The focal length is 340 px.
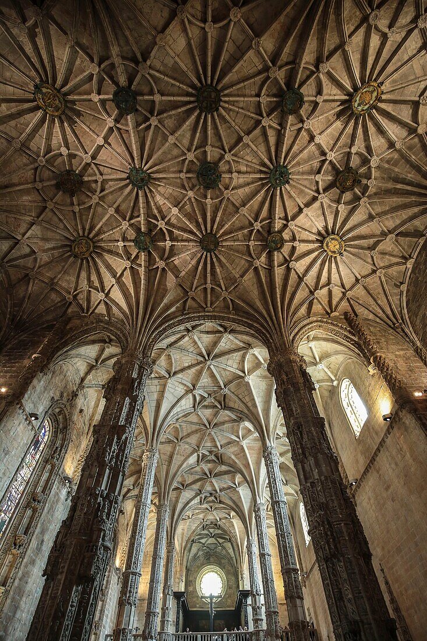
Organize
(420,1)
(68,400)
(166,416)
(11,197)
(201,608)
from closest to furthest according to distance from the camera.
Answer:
(420,1)
(11,197)
(68,400)
(166,416)
(201,608)

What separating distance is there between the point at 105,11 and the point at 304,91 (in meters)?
7.68

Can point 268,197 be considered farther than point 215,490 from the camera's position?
No

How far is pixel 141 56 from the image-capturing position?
12.7m

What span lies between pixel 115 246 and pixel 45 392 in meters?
7.69

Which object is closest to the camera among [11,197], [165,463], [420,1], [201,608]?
[420,1]

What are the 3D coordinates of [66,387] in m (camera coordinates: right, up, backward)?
(-7.76, -3.53, -18.05)

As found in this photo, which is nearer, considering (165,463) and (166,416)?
(166,416)

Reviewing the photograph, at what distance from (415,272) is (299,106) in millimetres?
9009

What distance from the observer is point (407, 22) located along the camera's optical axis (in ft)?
39.2

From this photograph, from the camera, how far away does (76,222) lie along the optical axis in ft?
53.6

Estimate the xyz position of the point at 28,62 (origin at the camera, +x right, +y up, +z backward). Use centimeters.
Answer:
(-655, 914, -1211)

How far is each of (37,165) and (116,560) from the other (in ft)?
86.9

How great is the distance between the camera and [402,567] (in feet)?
40.9

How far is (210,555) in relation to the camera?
115 feet

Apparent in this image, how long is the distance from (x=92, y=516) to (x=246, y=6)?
17.3m

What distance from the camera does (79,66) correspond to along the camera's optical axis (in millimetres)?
12562

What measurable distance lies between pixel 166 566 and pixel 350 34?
101ft

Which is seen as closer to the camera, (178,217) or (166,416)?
(178,217)

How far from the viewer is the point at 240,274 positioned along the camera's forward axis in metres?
17.9

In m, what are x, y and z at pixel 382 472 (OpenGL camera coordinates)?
(7.07, -6.37, -14.28)

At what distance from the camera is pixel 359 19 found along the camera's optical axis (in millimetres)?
12023

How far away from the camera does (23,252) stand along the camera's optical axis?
53.1 feet
